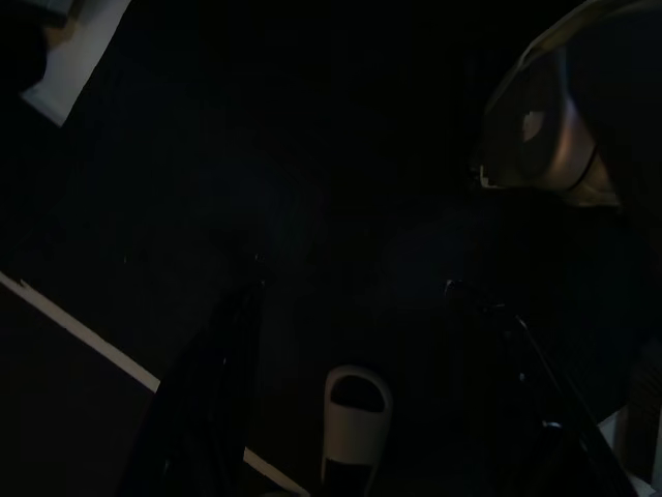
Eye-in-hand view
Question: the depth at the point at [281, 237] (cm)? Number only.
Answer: 54.1

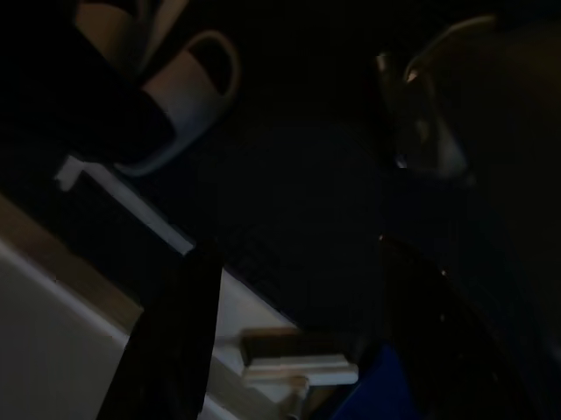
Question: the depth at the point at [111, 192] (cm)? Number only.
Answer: 55.2

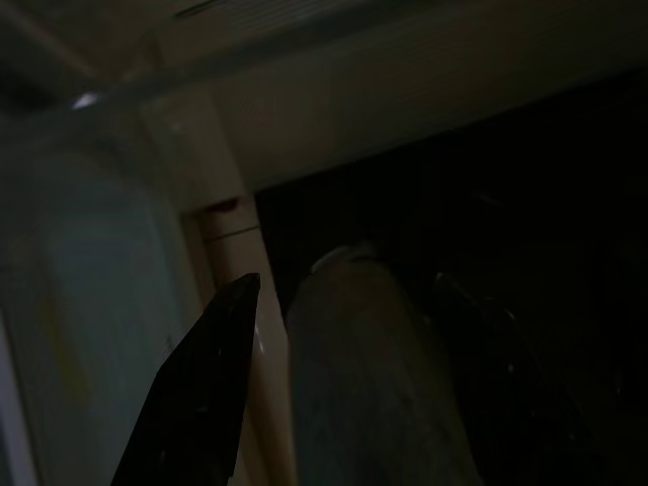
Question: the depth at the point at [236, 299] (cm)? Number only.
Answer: 9.2

